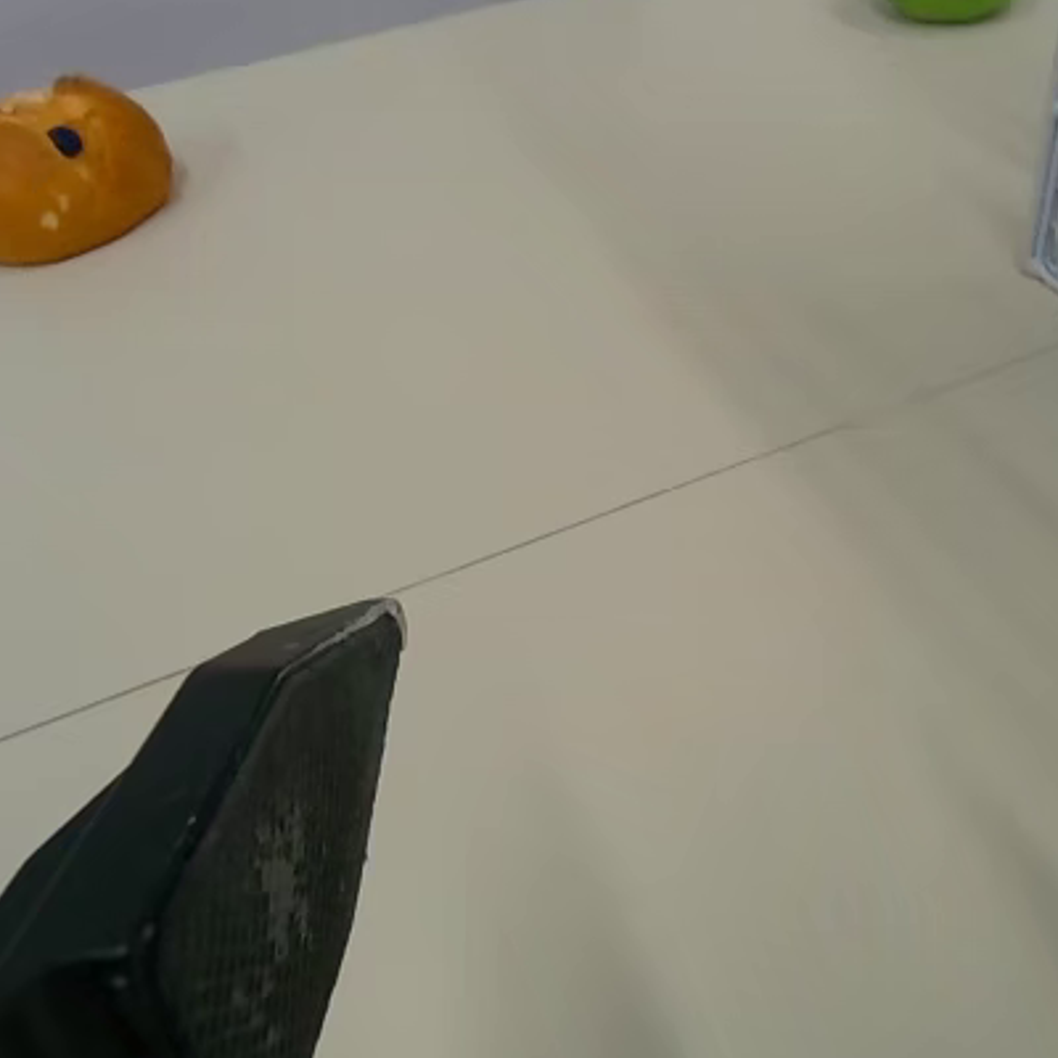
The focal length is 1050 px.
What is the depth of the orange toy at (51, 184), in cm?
40.2
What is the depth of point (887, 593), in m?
0.245
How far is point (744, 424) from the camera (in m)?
0.293
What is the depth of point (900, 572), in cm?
25.0
